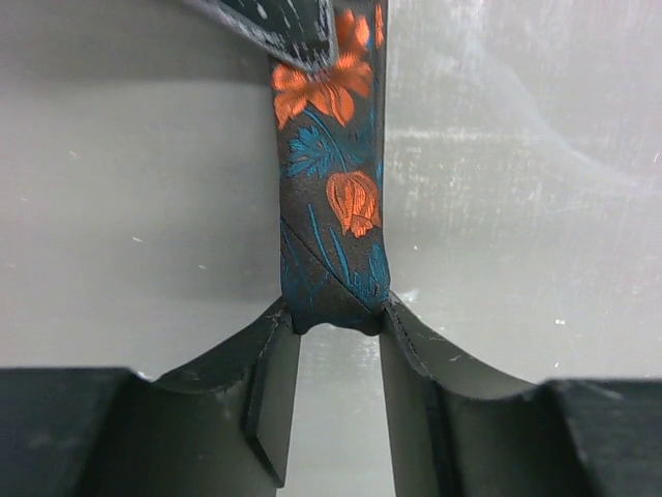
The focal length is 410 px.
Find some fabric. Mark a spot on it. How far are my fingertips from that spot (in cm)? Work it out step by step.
Where the fingertips would meet: pixel (338, 301), depth ~ 14.9 cm
Fabric: pixel (329, 109), depth ~ 12.5 cm
Forward = object depth - fingertip depth = 12.5 - 14.9 = -2.4 cm
Right of the fingertips ~ -0.3 cm
Down from the fingertips ~ -6.2 cm
Straight-line distance = sqrt(forward**2 + right**2 + down**2) = sqrt((-2.4)**2 + (-0.3)**2 + (-6.2)**2) = 6.7 cm
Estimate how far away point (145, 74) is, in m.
0.15
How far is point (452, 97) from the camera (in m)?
0.15
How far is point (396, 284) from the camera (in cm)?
16.9
